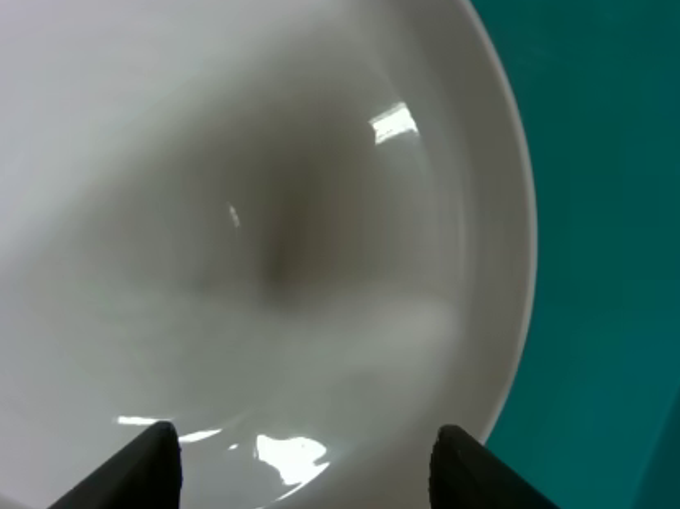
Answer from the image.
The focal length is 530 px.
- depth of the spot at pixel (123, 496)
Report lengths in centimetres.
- 6.7 centimetres
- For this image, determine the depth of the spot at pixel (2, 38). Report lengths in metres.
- 0.119 metres
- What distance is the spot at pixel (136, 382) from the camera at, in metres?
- 0.136 metres
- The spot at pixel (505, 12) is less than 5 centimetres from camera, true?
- no
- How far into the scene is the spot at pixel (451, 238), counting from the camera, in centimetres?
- 13.0 centimetres
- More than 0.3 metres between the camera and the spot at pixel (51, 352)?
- no
